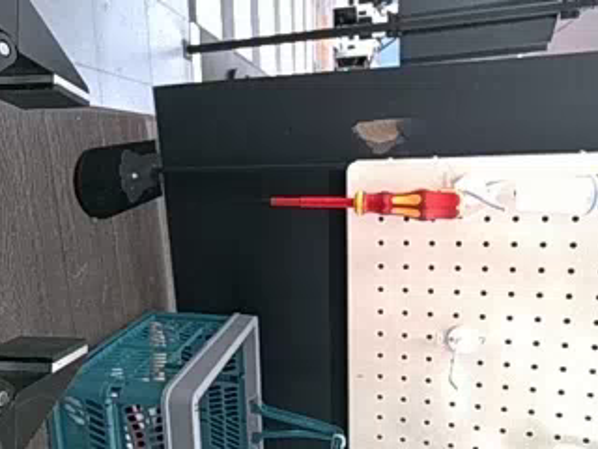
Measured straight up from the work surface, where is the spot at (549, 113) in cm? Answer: 49.7
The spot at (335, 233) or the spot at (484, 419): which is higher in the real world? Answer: spot at (484, 419)
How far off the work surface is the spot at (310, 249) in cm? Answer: 21.7
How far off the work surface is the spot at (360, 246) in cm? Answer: 28.5
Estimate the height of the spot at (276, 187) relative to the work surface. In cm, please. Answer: 17.4
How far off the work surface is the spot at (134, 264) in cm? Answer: 0.0
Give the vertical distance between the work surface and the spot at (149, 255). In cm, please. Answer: 0.0
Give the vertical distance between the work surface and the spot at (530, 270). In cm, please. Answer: 47.3
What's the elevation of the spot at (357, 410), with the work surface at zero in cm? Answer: 27.8
